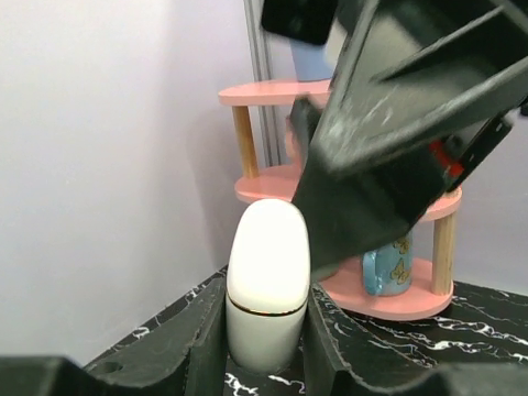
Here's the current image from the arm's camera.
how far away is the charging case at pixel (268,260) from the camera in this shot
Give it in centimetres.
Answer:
Estimated at 11.2 centimetres.
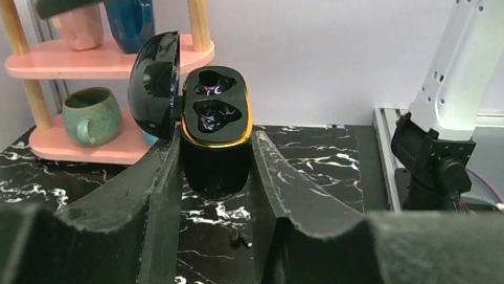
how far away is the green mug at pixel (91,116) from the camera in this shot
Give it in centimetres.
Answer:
Estimated at 72.3 centimetres.
